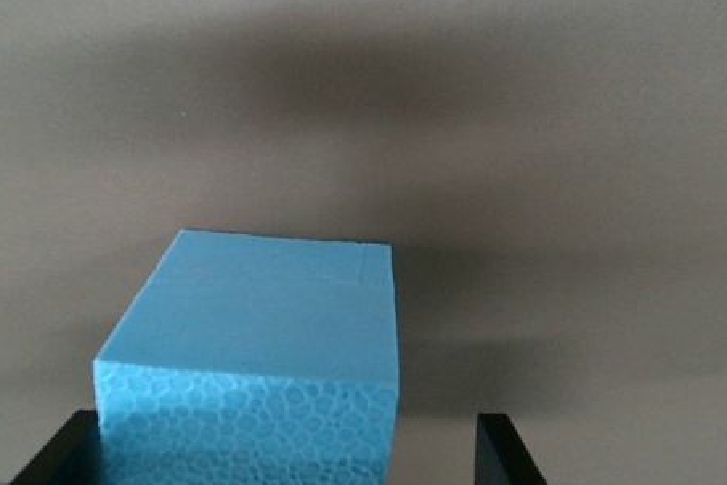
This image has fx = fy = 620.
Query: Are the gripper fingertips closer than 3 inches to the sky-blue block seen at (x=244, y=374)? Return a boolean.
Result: True
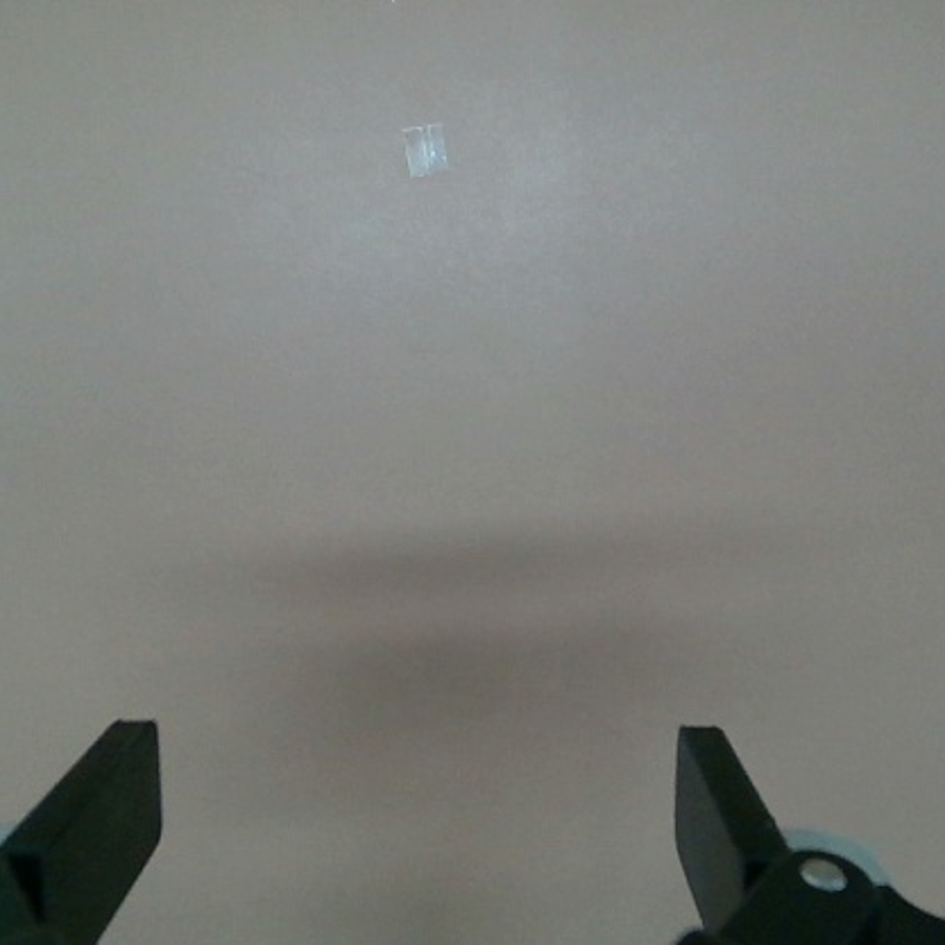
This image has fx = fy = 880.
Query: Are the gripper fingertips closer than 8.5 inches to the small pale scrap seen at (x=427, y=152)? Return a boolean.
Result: False
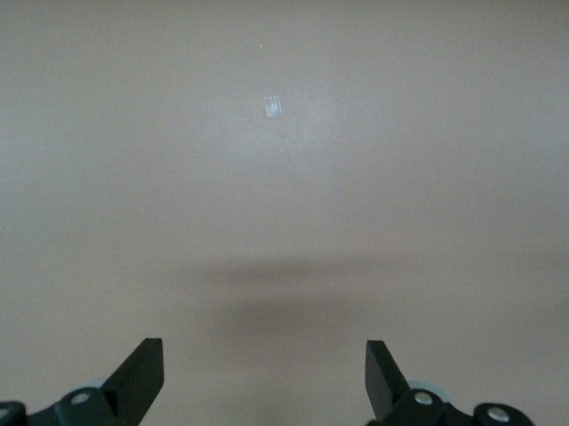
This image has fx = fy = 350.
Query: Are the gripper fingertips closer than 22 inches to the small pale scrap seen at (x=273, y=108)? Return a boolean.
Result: True
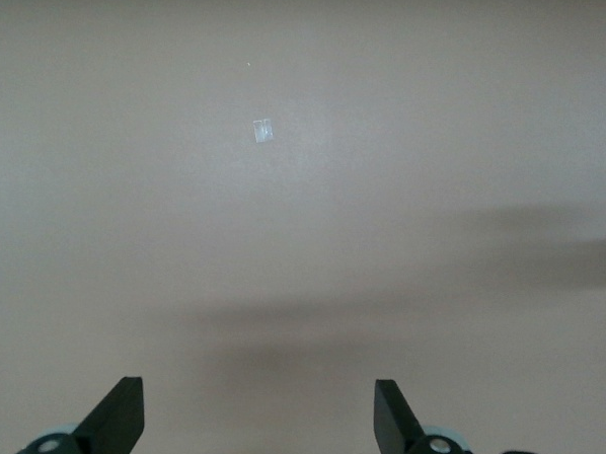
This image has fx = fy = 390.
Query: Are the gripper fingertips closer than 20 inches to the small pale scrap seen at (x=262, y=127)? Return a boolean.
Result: True
